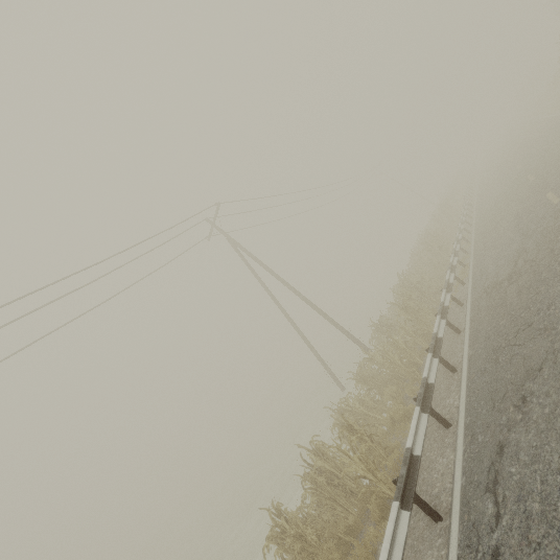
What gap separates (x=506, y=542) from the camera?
13.0 ft

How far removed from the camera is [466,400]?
6.95 metres

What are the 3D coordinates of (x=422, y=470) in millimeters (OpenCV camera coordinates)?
(2893, 3853, 6839)

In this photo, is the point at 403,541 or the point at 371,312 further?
the point at 371,312

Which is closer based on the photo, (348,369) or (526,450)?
(526,450)

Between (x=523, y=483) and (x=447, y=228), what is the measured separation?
2444cm

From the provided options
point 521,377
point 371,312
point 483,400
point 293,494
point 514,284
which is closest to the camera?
point 521,377

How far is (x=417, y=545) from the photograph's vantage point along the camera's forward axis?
17.9 ft

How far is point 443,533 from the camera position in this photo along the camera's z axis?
5133mm

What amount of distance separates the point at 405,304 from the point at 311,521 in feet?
28.0

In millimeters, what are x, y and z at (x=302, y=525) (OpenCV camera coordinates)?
(508, 5435, 7512)

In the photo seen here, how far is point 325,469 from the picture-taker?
8.09m

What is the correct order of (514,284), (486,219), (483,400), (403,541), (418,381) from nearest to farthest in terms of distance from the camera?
(403,541) < (483,400) < (514,284) < (418,381) < (486,219)

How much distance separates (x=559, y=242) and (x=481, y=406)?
4.86 m

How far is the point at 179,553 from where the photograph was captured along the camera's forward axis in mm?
31917

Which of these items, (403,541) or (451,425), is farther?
(451,425)

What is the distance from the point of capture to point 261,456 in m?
32.8

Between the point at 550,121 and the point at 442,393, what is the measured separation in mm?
25004
